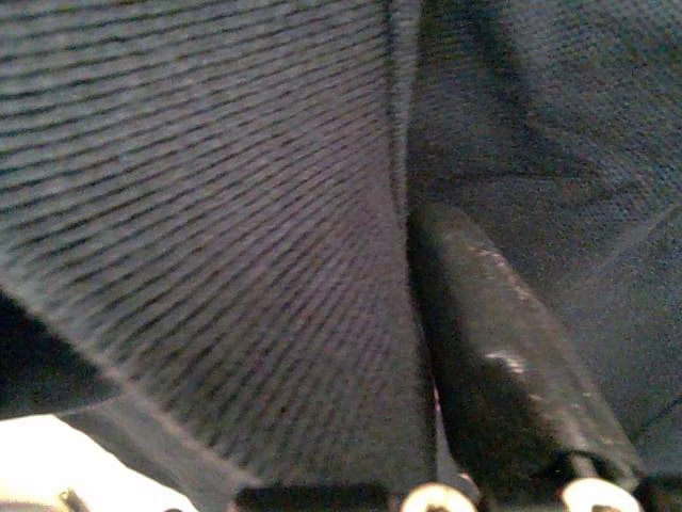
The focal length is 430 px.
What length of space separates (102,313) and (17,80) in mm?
34

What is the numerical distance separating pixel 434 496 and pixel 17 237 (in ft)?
0.239

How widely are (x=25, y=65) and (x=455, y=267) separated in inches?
2.68

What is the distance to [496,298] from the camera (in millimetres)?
62

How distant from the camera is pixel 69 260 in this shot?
0.203 ft

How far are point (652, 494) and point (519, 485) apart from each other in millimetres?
19

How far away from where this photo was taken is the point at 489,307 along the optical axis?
0.198ft

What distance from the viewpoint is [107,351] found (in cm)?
6.4

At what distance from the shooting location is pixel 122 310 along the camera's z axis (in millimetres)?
66

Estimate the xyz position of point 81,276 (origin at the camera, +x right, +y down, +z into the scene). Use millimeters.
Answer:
(-38, 3, 62)

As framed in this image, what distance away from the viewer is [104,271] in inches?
2.53

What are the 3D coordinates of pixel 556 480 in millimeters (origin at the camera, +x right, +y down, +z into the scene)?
(34, 36, 68)

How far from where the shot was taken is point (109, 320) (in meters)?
0.064

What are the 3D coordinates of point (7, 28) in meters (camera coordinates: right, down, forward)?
(-0.044, -0.030, 0.056)

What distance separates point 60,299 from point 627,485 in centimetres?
8.7

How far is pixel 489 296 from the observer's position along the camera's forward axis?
0.203 ft

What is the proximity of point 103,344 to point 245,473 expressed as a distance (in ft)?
0.103

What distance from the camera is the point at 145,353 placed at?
0.067 metres
